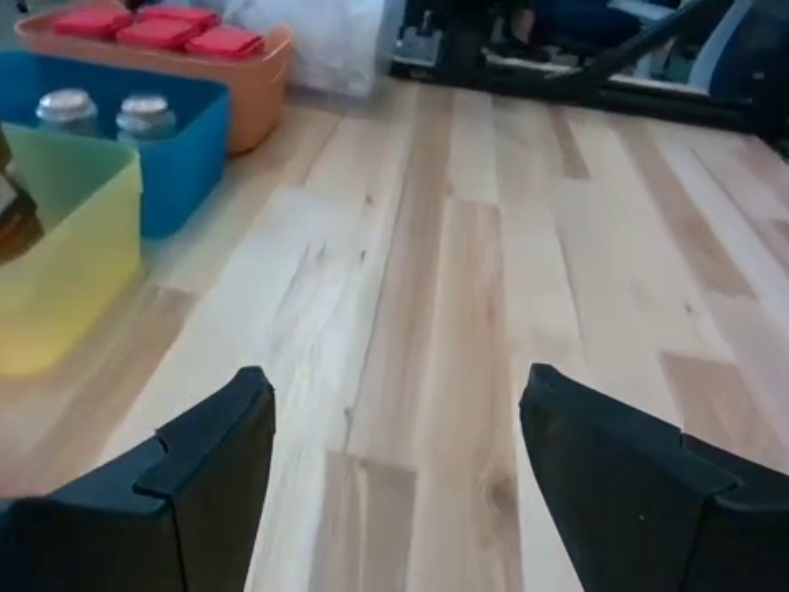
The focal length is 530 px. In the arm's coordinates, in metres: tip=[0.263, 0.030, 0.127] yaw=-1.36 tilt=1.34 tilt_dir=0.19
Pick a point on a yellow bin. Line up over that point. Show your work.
Yellow bin: at (61, 249)
Going straight down, the gripper lands: below the picture
Gap right in the picture ≈ -0.139 m
Gap up in the picture ≈ 0.137 m
Picture right, in the arm's axes = (cos(yaw), sin(yaw)) = (cos(-1.36), sin(-1.36)) = (0.209, -0.978)
Picture up, in the arm's axes = (-sin(yaw), cos(yaw)) = (0.978, 0.209)
Move = gap right × picture right + gap up × picture up = -0.139 × (0.209, -0.978) + 0.137 × (0.978, 0.209) = (0.105, 0.165) m
New position = tip + move = (0.263, 0.030) + (0.105, 0.165) = (0.368, 0.195) m
Distance to move = √(0.105² + 0.165²) = 0.196 m
Lined up before moving (within 0.02 m)? 0.196 ≥ 0.02, so no
